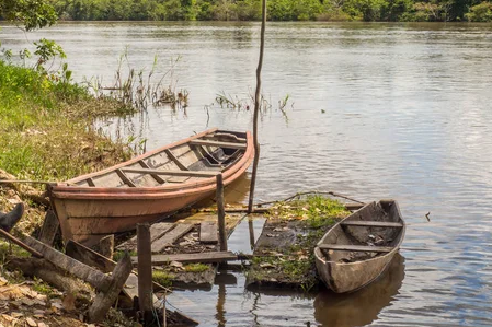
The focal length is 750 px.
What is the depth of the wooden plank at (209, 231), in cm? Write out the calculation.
Endpoints: (208, 221), (208, 243)
Real size: about 29.5 cm
Size in the image = 243 - 221 = 22 px
Depth = focal length * real size / size in the image = 750 * 29.5 / 22 = 1005.7 cm
